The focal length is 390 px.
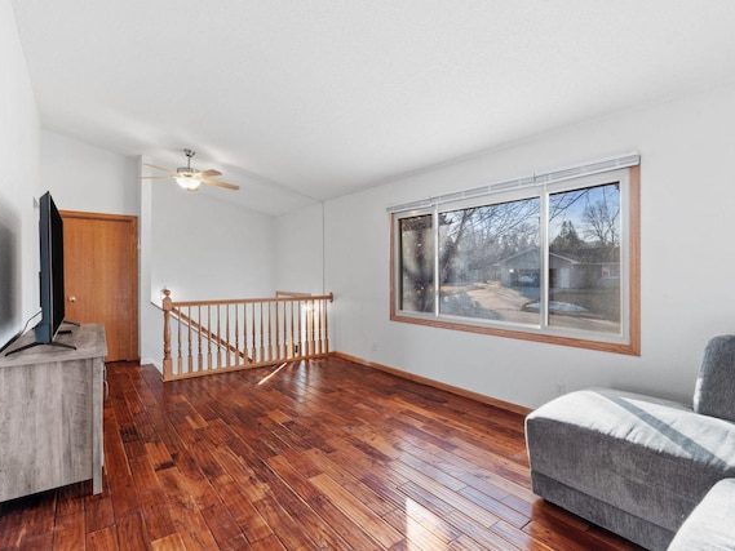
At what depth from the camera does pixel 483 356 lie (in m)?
3.55

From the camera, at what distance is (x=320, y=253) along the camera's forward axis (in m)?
6.00

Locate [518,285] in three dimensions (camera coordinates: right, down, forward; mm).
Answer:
(1328, 92, 3388)

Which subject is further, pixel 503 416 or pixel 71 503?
pixel 503 416

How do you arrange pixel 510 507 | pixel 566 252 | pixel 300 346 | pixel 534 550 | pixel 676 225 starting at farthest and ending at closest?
pixel 300 346 > pixel 566 252 > pixel 676 225 > pixel 510 507 > pixel 534 550

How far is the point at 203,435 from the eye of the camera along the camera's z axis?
288 cm

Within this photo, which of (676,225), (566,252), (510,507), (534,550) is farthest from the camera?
(566,252)

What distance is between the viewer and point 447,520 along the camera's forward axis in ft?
6.11

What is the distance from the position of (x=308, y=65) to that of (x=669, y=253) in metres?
2.67

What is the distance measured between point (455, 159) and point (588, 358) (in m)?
2.10

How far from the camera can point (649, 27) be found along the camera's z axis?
1.89 metres

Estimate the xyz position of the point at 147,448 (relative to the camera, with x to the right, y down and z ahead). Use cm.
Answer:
(-150, 118, 268)

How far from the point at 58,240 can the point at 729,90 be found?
4206mm

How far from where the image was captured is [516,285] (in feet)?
11.2

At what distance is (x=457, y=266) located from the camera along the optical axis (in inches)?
156

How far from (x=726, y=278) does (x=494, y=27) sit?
1.95 metres

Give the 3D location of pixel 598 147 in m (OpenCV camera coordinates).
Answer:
(1.66, -0.91, 2.75)

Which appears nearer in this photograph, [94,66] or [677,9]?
[677,9]

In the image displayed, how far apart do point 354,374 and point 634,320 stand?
114 inches

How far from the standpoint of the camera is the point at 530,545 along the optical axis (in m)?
1.69

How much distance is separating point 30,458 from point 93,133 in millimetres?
4194

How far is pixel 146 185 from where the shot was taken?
5.41 m

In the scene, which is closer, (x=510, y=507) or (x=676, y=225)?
(x=510, y=507)
